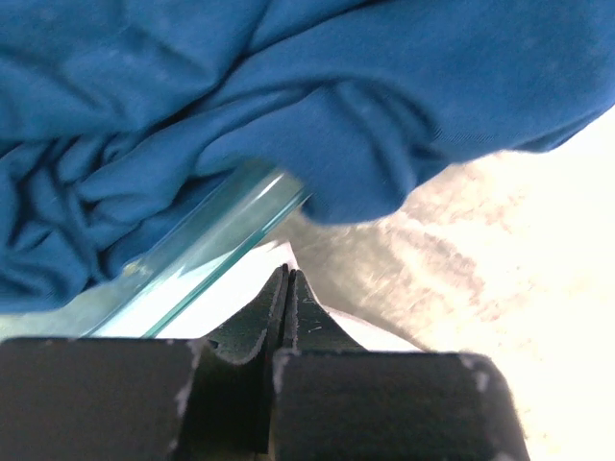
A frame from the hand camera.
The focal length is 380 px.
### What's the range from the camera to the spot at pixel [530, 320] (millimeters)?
Close to 226 millimeters.

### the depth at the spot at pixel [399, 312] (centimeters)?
I'd estimate 21.4 centimeters.

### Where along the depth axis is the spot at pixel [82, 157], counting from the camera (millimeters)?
The camera is 148 millimeters from the spot at pixel [82, 157].

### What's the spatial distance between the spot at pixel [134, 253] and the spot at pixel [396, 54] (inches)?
approx 5.0 inches

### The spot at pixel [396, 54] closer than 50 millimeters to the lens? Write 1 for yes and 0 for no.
0

